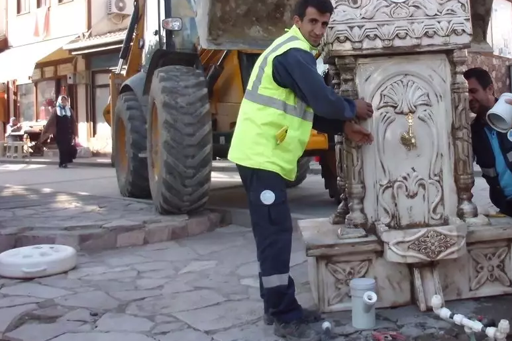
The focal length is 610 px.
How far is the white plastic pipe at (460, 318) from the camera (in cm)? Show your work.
Opposite edges: (431, 298), (482, 332)
Real span ≈ 27.3 cm
Span in the image = sqrt((482 - 431)^2 + (332 - 298)^2) = 61 px
Depth = focal length * real span / span in the image = 610 * 27.3 / 61 = 273.0 cm
